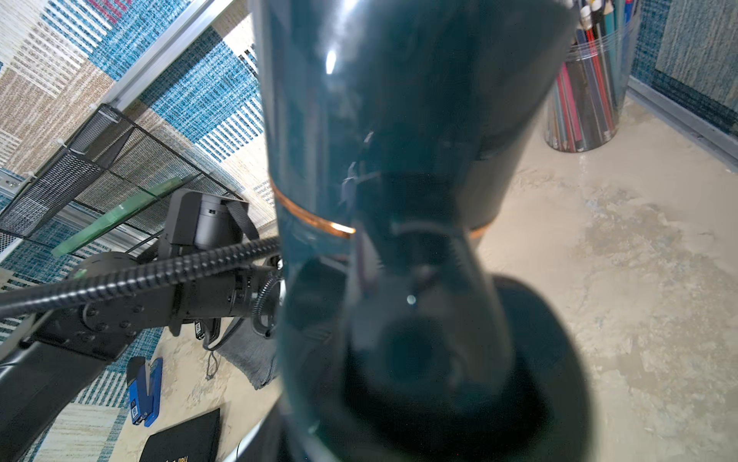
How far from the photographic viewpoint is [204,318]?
0.916 ft

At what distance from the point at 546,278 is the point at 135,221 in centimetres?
95.5

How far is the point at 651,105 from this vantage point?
1.334ft

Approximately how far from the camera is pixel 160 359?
25.96 inches

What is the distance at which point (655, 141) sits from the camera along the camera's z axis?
34.1cm

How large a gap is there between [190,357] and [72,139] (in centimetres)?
48.4

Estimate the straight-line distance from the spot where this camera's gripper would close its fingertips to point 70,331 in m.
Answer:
0.261

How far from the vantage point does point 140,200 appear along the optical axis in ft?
1.648

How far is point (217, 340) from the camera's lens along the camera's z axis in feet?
1.924

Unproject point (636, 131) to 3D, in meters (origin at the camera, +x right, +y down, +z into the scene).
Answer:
(0.378, -0.126, 0.359)

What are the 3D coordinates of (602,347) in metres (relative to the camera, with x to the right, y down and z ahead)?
(0.247, 0.115, 0.268)

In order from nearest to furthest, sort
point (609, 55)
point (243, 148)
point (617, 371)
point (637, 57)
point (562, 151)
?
point (617, 371), point (609, 55), point (562, 151), point (637, 57), point (243, 148)

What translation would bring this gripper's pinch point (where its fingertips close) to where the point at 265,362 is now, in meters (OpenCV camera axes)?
(-0.183, 0.178, 0.379)

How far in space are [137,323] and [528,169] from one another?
0.528m

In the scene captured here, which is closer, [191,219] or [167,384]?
[191,219]

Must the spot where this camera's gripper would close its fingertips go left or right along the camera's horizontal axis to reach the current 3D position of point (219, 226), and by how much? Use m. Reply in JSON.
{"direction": "left", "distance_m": 0.152}

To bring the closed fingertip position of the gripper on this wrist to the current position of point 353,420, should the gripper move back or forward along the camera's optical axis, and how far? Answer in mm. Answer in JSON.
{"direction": "back", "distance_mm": 41}

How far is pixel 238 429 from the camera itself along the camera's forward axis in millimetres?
435

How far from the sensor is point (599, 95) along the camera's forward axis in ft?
1.048

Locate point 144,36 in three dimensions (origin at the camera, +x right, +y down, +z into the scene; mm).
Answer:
(-368, -299, 431)

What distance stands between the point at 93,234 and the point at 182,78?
35.0cm

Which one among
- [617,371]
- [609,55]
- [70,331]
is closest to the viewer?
[70,331]

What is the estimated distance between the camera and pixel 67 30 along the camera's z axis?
41.7cm

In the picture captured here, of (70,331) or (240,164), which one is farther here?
(240,164)

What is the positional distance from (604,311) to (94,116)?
32.83 inches

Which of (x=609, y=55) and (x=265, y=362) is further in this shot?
(x=265, y=362)

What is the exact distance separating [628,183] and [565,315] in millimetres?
186
